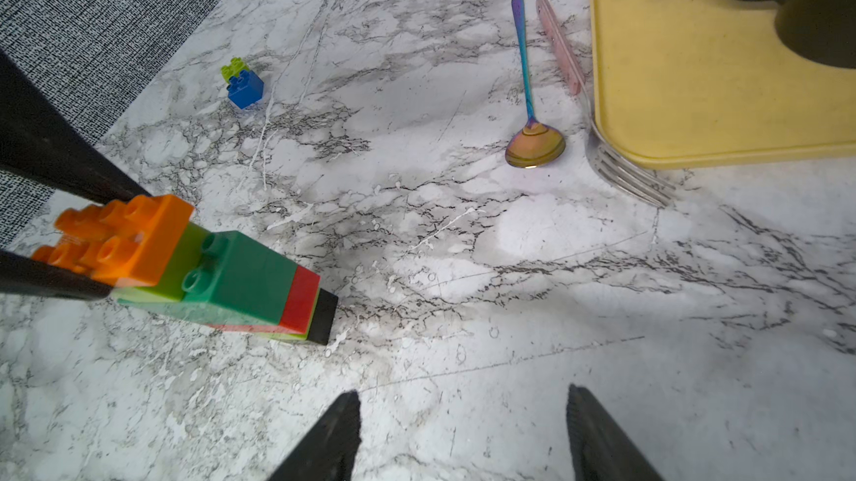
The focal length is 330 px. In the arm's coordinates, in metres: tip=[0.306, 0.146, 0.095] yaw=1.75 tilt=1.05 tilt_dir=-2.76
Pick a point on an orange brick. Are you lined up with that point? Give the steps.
Orange brick: pixel (128, 241)
Where the gripper would land, going straight down: (518, 427)
Error right in the image ≈ -0.113 m
Error up in the image ≈ 0.049 m
Image right, in the arm's axes = (cos(yaw), sin(yaw)) = (cos(1.75), sin(1.75)) = (-0.178, 0.984)
Image up, in the arm's axes = (-sin(yaw), cos(yaw)) = (-0.984, -0.178)
Move = error right · image right + error up · image up = -0.113 · (-0.178, 0.984) + 0.049 · (-0.984, -0.178) = (-0.028, -0.120) m
Goal = tip + move = (0.306, 0.146) + (-0.028, -0.120) = (0.278, 0.026) m
Length of the move = √((-0.028)² + (-0.120)²) = 0.123 m
Lined up (within 0.02 m)? 0.123 ≥ 0.02, so no
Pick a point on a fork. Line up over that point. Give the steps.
Fork: pixel (631, 180)
Where the gripper would land, going straight down: (518, 427)
Error right in the image ≈ 0.078 m
Error up in the image ≈ 0.116 m
Image right, in the arm's axes = (cos(yaw), sin(yaw)) = (cos(1.75), sin(1.75)) = (-0.178, 0.984)
Image up, in the arm's axes = (-sin(yaw), cos(yaw)) = (-0.984, -0.178)
Move = error right · image right + error up · image up = 0.078 · (-0.178, 0.984) + 0.116 · (-0.984, -0.178) = (-0.128, 0.056) m
Goal = tip + move = (0.306, 0.146) + (-0.128, 0.056) = (0.178, 0.202) m
Length of the move = √((-0.128)² + 0.056²) = 0.140 m
Already lined up (within 0.02 m)? 0.140 ≥ 0.02, so no
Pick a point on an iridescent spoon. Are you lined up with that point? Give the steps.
Iridescent spoon: pixel (529, 92)
Where the gripper would land, going straight down: (518, 427)
Error right in the image ≈ 0.028 m
Error up in the image ≈ 0.212 m
Image right, in the arm's axes = (cos(yaw), sin(yaw)) = (cos(1.75), sin(1.75)) = (-0.178, 0.984)
Image up, in the arm's axes = (-sin(yaw), cos(yaw)) = (-0.984, -0.178)
Move = error right · image right + error up · image up = 0.028 · (-0.178, 0.984) + 0.212 · (-0.984, -0.178) = (-0.214, -0.010) m
Goal = tip + move = (0.306, 0.146) + (-0.214, -0.010) = (0.092, 0.136) m
Length of the move = √((-0.214)² + (-0.010)²) = 0.214 m
Lined up (within 0.02 m)? 0.214 ≥ 0.02, so no
